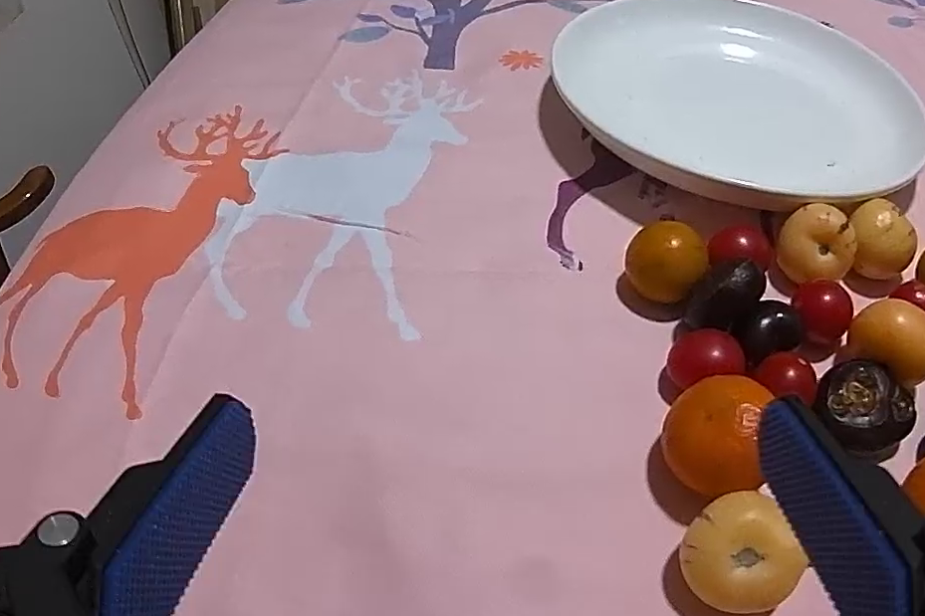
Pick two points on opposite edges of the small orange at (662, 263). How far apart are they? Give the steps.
True size ≈ 3.7 cm
Edge pixels: (635, 290), (695, 231)
Size in pixels = √((695 - 635)² + (290 - 231)²) = 84 px
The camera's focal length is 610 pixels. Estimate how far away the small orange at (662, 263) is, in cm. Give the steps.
Depth = focal length · true size / size in pixels = 610 · 3.7 / 84 = 26.9 cm
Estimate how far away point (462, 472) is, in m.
0.22
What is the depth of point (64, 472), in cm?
19.8
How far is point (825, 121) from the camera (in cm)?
36.6
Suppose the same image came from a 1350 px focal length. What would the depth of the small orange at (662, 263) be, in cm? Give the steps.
Depth = focal length · true size / size in pixels = 1350 · 3.7 / 84 = 59.5 cm
